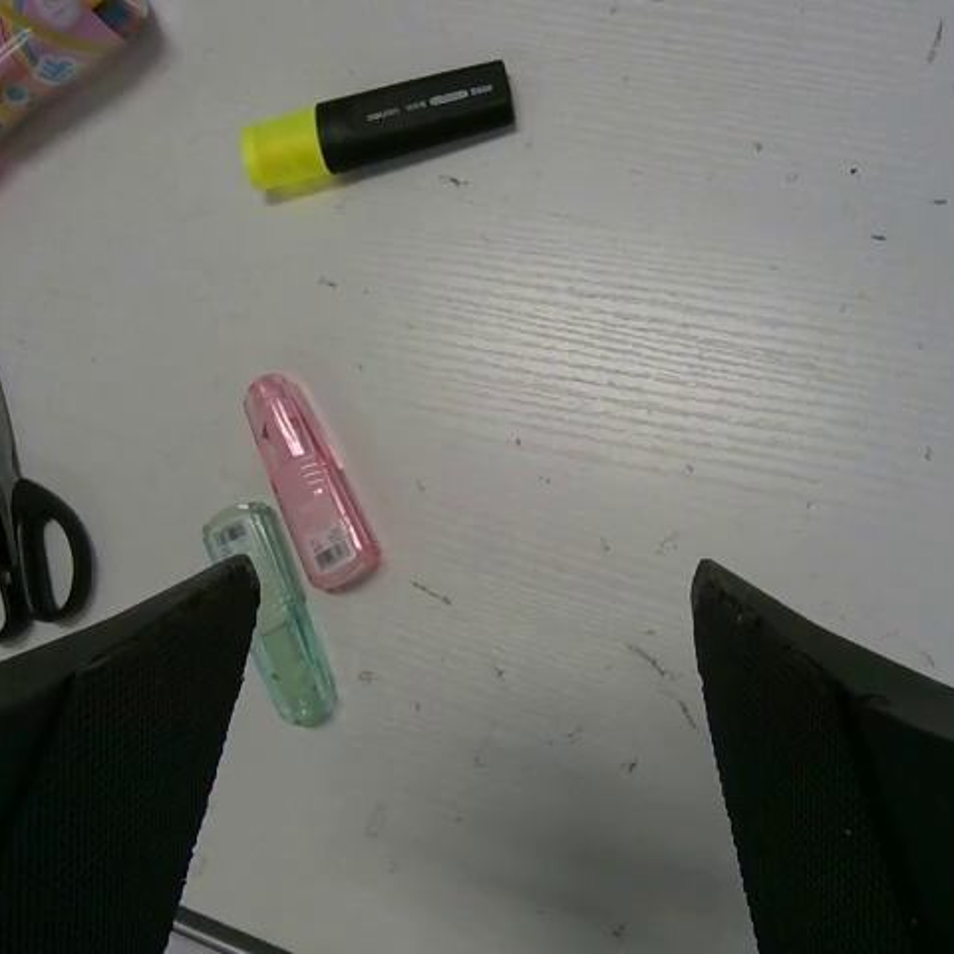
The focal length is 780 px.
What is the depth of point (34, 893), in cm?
8.0
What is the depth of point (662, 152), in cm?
27.5
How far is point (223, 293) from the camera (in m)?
0.311
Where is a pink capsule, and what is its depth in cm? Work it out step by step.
Pixel: (311, 481)
Opposite edges: (267, 376), (352, 585)
Span in pixels = sqrt((352 - 267)^2 + (585 - 376)^2) = 226 px
Actual span ≈ 8.6 cm
Distance = focal length * actual span / span in pixels = 780 * 8.6 / 226 = 29.7 cm
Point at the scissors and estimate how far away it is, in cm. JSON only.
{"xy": [4, 497], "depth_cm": 32.1}
